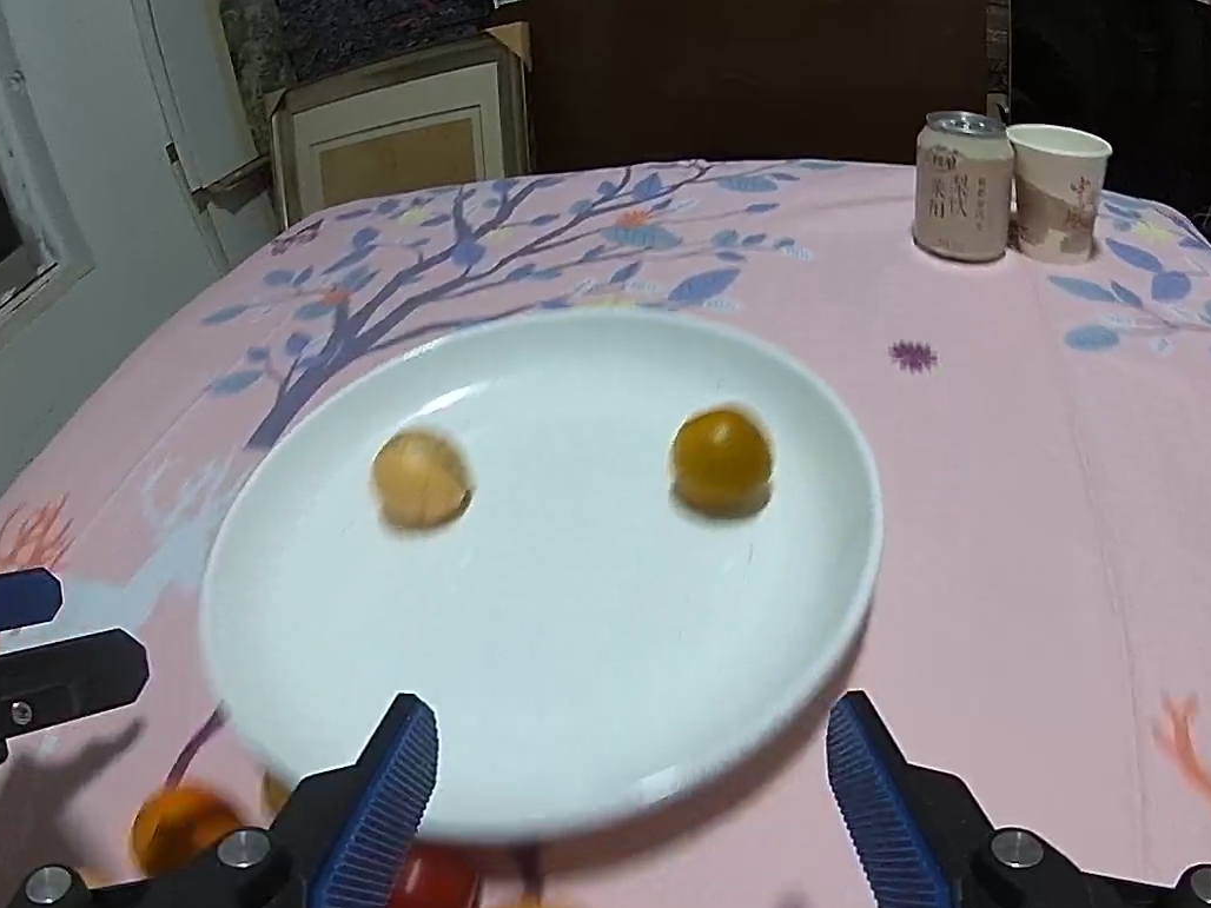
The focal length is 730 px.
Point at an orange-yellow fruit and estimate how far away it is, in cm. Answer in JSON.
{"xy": [719, 458], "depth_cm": 25.6}
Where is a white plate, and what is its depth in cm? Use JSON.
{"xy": [601, 644], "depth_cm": 24.3}
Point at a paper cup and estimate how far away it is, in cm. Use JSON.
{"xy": [1058, 160], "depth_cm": 35.2}
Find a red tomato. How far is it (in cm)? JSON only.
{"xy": [437, 889], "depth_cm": 17.2}
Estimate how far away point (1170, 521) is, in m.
0.242
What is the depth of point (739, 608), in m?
0.245
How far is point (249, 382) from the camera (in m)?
0.425
